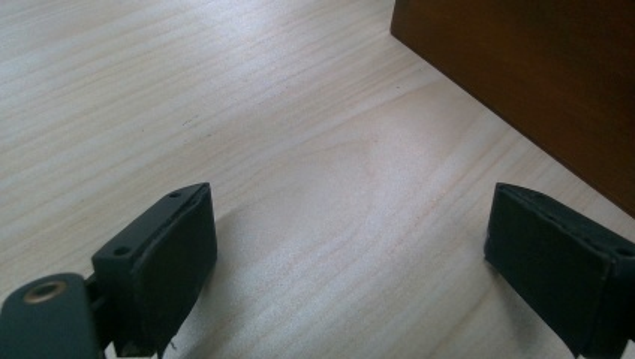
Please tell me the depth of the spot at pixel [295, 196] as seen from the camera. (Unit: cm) 11.8
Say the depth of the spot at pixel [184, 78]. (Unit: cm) 14.1
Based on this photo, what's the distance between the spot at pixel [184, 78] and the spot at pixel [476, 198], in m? 0.129
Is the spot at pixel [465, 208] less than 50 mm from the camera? No.
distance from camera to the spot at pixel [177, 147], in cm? 12.5
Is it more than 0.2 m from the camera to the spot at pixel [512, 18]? No.
